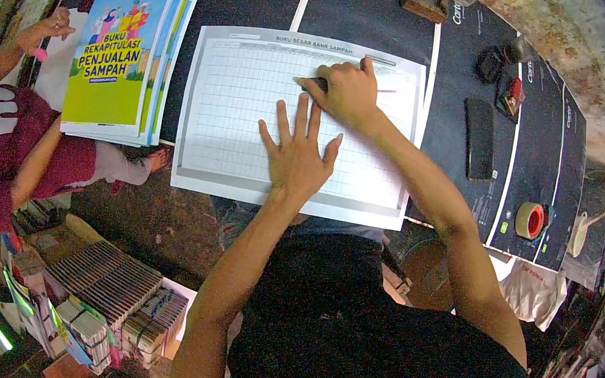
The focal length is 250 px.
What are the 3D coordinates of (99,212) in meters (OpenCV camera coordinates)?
(-1.262, 0.154, 1.154)

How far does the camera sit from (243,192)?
42.9 cm

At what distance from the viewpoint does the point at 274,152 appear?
1.340 feet

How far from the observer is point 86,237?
3.506 ft

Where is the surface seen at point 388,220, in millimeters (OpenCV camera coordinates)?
(162, 59, 440)

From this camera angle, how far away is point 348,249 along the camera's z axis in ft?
1.65

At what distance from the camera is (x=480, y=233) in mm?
461

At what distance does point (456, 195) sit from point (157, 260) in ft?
4.97

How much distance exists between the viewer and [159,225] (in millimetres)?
1275

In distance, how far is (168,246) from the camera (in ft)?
4.21

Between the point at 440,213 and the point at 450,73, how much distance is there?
0.30m

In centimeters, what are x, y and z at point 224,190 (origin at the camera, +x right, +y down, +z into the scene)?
(-13.8, 0.2, 42.4)

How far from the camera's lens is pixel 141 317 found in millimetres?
860

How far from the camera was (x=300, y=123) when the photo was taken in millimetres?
402
